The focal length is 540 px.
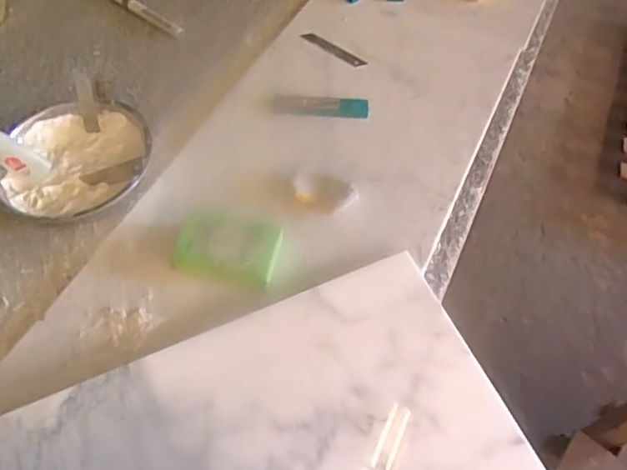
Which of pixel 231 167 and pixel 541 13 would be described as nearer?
pixel 231 167

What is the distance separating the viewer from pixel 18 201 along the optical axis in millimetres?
535

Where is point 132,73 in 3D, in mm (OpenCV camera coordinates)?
(-231, -205, 690)

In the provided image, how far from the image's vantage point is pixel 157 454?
0.42 m

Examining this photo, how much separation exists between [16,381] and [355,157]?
394 millimetres

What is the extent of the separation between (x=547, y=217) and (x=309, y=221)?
3.949 feet

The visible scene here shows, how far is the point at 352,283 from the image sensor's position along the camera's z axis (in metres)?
0.51

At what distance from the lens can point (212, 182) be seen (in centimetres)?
56.7

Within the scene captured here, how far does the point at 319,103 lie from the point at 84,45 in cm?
32.7

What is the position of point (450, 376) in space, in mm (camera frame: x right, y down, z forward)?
(122, 126, 482)

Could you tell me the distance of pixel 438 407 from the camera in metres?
0.47

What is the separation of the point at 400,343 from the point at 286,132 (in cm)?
27.4

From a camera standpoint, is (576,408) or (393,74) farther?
(576,408)

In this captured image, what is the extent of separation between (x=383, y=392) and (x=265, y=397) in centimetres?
10.2

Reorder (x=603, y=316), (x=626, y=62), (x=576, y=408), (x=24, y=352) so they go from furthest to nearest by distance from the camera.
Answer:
(x=626, y=62) > (x=603, y=316) > (x=576, y=408) > (x=24, y=352)

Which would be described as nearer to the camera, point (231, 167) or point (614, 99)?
point (231, 167)

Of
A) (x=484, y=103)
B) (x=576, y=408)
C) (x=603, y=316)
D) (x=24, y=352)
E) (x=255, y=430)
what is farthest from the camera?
(x=603, y=316)

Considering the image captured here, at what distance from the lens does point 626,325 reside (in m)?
1.35

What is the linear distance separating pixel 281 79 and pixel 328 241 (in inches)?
9.77

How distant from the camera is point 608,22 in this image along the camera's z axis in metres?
1.95

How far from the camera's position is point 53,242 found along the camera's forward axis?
1.810 feet

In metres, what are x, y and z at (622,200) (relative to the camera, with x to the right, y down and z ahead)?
(0.879, -0.098, 1.543)

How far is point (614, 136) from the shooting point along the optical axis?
1641mm
